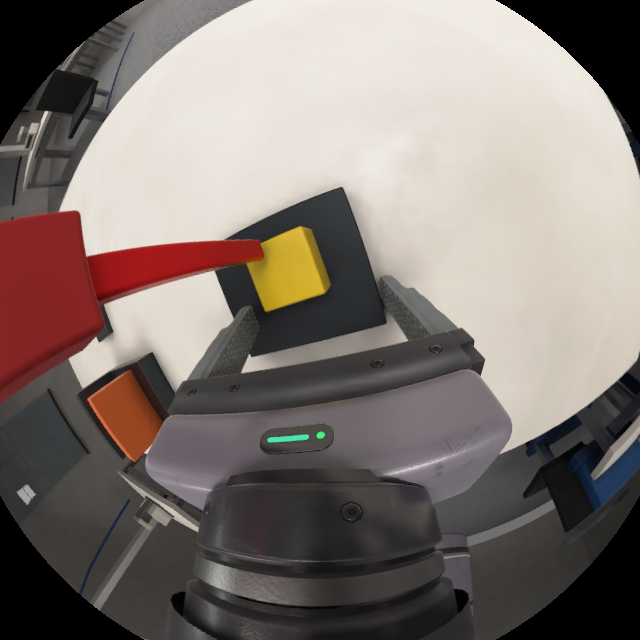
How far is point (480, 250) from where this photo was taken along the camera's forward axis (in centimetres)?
15.5

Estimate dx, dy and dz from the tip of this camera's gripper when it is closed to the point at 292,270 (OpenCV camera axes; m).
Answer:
(-0.017, -0.020, -0.035)

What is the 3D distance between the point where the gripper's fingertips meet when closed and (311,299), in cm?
0.6

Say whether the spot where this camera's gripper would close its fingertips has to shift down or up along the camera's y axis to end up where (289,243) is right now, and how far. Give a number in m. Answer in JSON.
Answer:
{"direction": "up", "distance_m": 0.038}

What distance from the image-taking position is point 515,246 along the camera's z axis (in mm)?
143

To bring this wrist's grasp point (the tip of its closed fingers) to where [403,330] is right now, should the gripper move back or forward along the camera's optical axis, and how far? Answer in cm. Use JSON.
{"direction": "back", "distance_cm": 5.0}

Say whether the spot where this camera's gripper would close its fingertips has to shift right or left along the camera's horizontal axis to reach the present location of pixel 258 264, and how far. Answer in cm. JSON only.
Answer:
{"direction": "left", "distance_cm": 4.2}

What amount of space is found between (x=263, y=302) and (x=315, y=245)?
0.193 feet

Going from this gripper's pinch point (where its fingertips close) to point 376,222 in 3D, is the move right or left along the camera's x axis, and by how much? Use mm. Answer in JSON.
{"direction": "right", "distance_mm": 50}

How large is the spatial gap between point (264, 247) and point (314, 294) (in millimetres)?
50

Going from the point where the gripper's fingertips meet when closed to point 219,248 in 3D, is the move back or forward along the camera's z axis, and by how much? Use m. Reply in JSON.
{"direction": "back", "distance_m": 0.089}

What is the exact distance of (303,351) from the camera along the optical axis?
8.72 inches

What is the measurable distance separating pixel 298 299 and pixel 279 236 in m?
0.047

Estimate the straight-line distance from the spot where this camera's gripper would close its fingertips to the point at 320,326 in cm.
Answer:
2.1

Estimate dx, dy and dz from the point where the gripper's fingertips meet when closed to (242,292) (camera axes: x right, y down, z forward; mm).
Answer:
(-70, -12, 11)

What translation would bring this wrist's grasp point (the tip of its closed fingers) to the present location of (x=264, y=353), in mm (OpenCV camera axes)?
(-53, 48, 29)

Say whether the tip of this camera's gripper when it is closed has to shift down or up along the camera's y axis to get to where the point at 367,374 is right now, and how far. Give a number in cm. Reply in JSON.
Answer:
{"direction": "down", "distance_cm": 3.1}

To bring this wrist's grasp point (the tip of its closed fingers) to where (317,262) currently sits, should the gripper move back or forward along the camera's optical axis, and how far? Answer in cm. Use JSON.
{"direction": "back", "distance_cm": 3.3}

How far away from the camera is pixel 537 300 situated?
5.98 inches

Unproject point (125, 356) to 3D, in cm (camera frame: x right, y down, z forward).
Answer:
(-38.5, 7.2, 31.1)
